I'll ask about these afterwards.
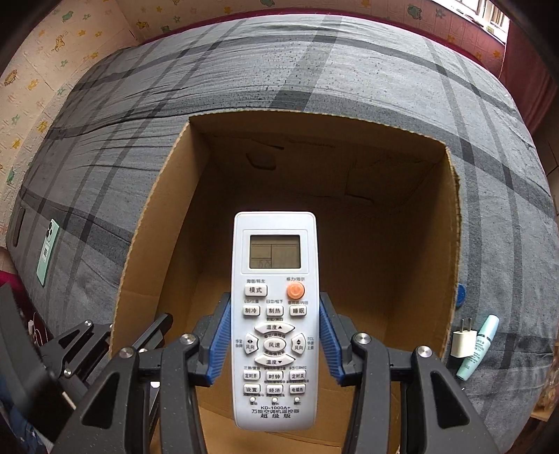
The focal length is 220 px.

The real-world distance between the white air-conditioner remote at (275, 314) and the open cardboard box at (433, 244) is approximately 12.2 centimeters.
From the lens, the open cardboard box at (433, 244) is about 12.6 centimeters away.
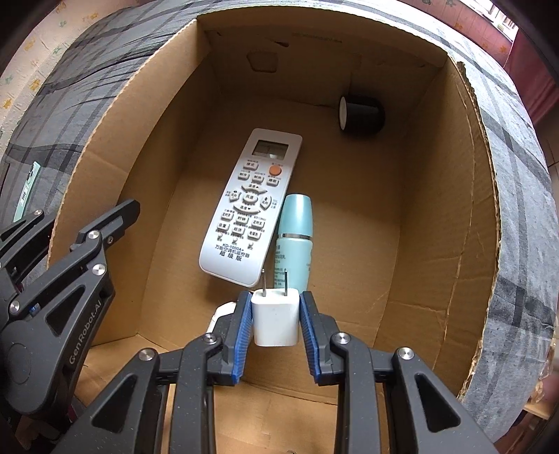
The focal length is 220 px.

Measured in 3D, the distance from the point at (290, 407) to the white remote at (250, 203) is 16.4 centimeters.
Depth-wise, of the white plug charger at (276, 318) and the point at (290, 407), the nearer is the white plug charger at (276, 318).
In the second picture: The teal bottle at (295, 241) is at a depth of 14.5 centimeters.
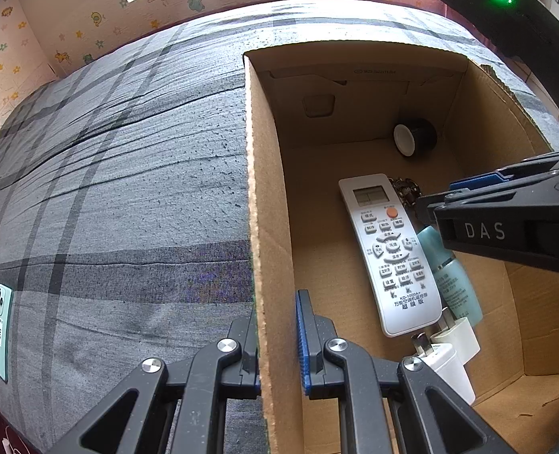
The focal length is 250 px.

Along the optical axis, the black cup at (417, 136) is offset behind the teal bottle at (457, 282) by 5.7 centimeters.
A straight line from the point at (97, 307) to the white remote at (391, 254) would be 27.2 centimeters long.
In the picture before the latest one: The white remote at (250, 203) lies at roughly 15.6 centimeters from the camera.
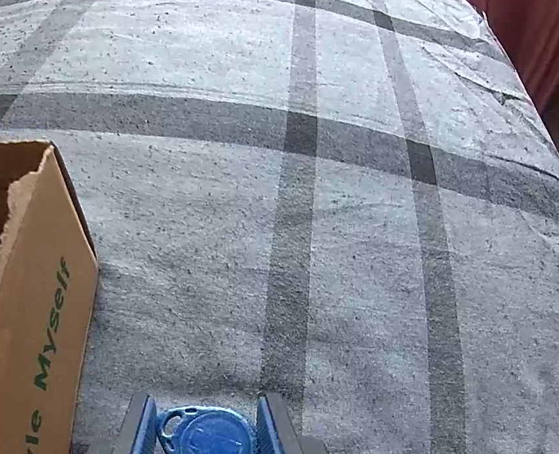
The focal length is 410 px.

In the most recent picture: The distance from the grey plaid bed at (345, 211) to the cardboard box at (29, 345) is 24.1 centimeters.
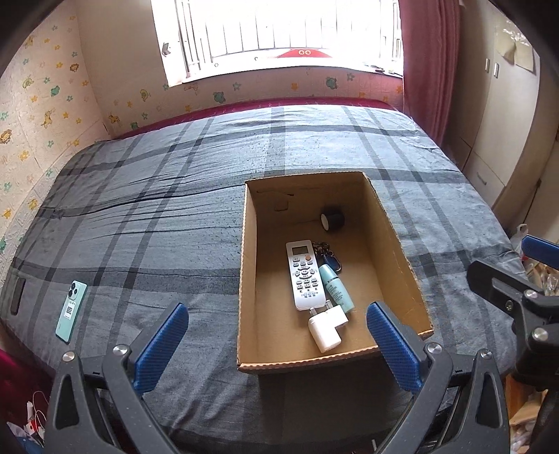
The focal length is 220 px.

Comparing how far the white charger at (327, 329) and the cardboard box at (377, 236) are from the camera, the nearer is the white charger.
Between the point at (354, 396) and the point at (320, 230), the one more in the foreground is the point at (354, 396).
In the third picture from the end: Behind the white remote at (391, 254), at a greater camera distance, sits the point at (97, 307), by 2.8 centimeters.
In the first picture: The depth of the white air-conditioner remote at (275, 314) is 10.2 centimeters.
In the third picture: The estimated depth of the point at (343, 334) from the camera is 16.2 centimeters.
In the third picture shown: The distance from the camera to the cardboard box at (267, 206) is 10.1 centimeters.
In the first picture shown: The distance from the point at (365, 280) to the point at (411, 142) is 14.0 centimeters.
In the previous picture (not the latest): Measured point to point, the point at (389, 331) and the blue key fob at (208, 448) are 18.6 centimeters apart.
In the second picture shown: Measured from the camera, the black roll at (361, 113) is 15.3 centimeters away.
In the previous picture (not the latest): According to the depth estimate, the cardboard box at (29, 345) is 13.8 centimeters from the camera.
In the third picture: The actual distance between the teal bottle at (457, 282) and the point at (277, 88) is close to 20.9 centimeters.
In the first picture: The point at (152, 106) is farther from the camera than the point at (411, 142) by 24.8 centimeters.
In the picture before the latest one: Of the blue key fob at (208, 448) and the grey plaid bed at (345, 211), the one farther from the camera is the grey plaid bed.
